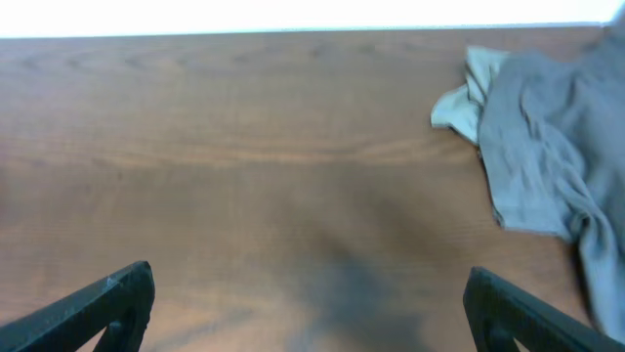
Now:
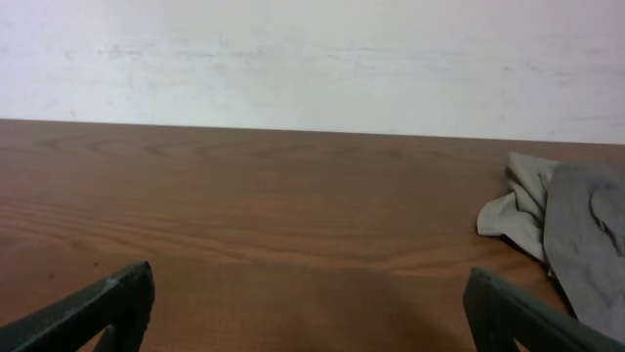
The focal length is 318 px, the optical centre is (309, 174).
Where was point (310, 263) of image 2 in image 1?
[293, 160]
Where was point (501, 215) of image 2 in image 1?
[454, 105]
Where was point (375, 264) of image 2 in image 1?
[345, 156]
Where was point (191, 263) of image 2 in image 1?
[197, 168]
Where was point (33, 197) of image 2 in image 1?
[38, 122]
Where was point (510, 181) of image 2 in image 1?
[466, 72]
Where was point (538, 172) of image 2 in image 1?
[489, 64]
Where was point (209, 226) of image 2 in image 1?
[205, 135]
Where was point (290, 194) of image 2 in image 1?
[271, 99]
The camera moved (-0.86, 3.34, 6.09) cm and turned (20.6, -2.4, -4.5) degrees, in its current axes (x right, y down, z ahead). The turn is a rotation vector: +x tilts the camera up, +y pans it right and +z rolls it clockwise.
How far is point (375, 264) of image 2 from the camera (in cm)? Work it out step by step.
Same point in image 1: (345, 156)
Lens distortion: small
Corrected for the turn = (345, 156) rotated by (-20.6, 2.4, 4.5) degrees = (357, 277)
Shift in x = 357 - 375 = -18 px
Pixels from centre = 357 - 309 = 48 px
Depth = (focal length * move right - pixels from centre * move ahead) / shift = (318 * (-0.86) - 48 * 6.09) / (-18) = (-273.48 - 292.32) / (-18) = -565.8 / (-18) = 31.4 cm
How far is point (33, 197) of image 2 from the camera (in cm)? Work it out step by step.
Same point in image 1: (38, 122)
Lens distortion: small
Corrected for the turn = (38, 122) rotated by (-20.6, 2.4, 4.5) degrees = (62, 217)
Shift in x = 62 - 33 = 29 px
Pixels from centre = 62 - 309 = -247 px
Depth = (focal length * move right - pixels from centre * move ahead) / shift = (318 * (-0.86) - (-247) * 6.09) / 29 = (-273.48 - (-1504.23)) / 29 = 1230.75 / 29 = 42.4 cm
